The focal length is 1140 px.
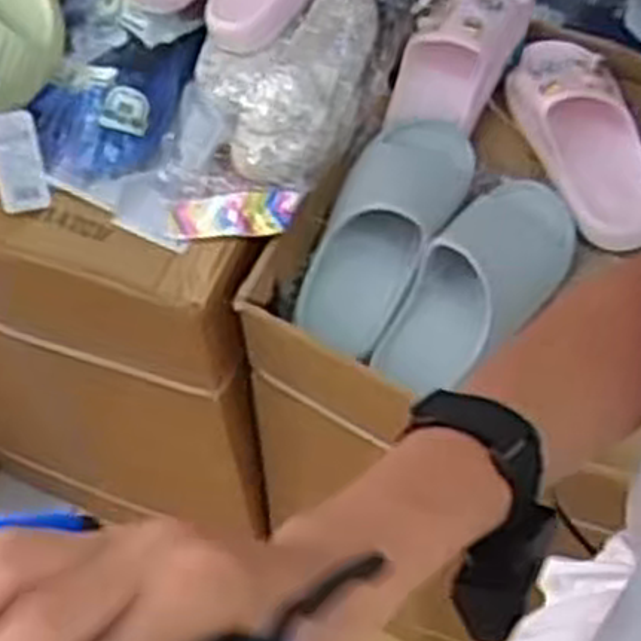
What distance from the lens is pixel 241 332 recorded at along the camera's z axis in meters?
1.05

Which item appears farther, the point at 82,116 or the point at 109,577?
the point at 82,116

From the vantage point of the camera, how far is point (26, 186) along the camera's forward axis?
107.7 centimetres

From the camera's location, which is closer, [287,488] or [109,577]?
[109,577]

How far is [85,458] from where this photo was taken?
1594 millimetres

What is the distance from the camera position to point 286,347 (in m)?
1.03

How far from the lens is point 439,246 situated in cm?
102.5

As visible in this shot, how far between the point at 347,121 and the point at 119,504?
79.9cm

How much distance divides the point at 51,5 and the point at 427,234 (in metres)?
0.42

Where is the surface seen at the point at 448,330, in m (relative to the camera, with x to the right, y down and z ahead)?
(0.115, 0.009, 1.021)

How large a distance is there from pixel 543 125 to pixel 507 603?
0.69 meters

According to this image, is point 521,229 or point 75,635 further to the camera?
point 521,229

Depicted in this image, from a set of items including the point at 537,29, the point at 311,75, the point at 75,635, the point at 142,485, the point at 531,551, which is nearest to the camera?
the point at 75,635

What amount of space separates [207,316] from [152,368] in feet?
0.48

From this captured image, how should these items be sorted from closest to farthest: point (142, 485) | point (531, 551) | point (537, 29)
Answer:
1. point (531, 551)
2. point (537, 29)
3. point (142, 485)

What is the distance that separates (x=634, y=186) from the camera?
3.493 feet

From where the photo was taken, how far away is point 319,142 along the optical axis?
41.61 inches

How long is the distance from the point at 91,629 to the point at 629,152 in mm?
868

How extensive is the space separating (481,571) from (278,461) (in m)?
0.72

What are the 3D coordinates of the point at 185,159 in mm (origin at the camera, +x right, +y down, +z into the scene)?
(-128, -152, 1089)

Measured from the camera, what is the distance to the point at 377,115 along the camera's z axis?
110.3 cm

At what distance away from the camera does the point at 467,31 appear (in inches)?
43.58

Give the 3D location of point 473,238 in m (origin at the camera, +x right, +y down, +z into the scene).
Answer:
(0.140, -0.075, 1.039)
